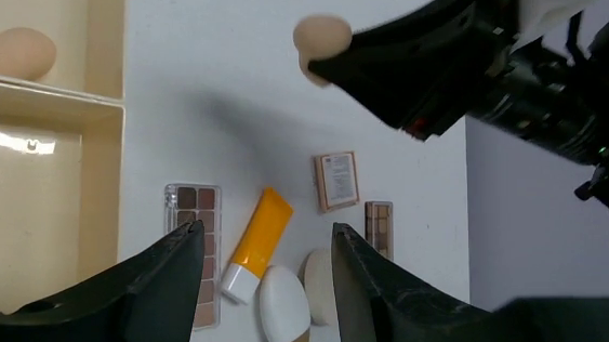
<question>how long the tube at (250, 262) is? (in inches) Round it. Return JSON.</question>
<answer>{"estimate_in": 5}</answer>
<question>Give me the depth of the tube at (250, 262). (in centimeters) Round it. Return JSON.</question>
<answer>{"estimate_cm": 40}</answer>
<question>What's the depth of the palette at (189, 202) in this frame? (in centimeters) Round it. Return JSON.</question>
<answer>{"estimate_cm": 38}</answer>
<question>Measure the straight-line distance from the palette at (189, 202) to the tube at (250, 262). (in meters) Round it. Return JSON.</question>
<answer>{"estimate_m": 0.08}</answer>
